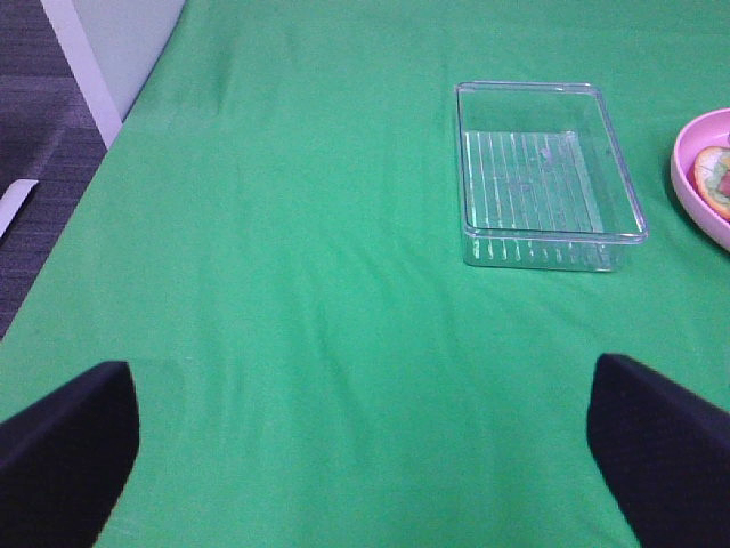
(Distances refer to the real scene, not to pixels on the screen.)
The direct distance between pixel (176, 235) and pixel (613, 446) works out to 422 millimeters.
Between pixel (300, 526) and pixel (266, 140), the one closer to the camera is pixel (300, 526).
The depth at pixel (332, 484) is 347 millimeters.
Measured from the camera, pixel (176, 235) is 477 millimeters away.
